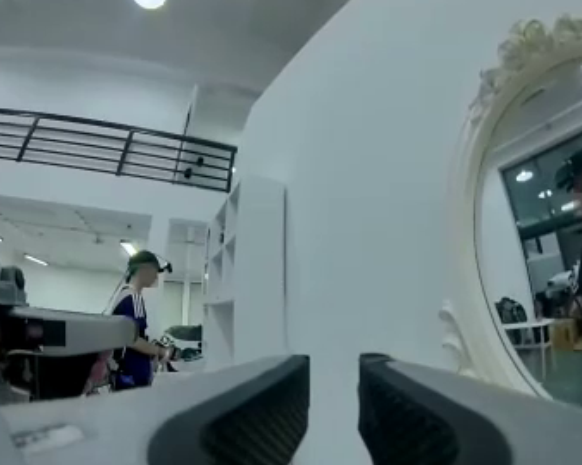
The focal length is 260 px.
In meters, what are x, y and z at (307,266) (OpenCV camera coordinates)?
(0.067, 0.143, 1.095)

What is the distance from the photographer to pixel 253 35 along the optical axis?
4.097 m

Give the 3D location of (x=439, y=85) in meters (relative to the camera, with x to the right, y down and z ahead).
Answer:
(0.353, -0.363, 0.512)

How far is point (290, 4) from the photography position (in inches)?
140.06

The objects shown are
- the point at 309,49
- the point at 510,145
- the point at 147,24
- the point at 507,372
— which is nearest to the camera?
the point at 507,372

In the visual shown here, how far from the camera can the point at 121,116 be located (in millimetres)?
3884

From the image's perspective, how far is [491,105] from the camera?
0.350m

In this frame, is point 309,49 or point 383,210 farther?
point 309,49

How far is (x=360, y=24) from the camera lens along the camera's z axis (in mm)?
936

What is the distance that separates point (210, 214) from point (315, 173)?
266.9 centimetres

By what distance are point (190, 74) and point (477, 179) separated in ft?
17.524

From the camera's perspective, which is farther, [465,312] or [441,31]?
[441,31]

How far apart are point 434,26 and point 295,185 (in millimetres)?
961

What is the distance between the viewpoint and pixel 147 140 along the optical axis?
3.683 meters

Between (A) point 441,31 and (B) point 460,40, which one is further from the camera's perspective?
(A) point 441,31

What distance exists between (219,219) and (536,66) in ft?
6.197

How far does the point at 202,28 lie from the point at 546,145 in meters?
5.391

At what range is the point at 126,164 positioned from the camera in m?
3.475

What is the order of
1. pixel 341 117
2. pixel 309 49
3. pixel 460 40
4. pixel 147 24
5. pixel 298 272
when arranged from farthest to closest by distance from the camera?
pixel 147 24 → pixel 309 49 → pixel 298 272 → pixel 341 117 → pixel 460 40

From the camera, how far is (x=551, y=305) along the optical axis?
0.275m

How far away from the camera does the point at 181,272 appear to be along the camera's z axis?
462.9 centimetres

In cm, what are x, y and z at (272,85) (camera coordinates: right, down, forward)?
(-21.6, -146.8, 240.3)

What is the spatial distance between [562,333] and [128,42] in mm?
5991
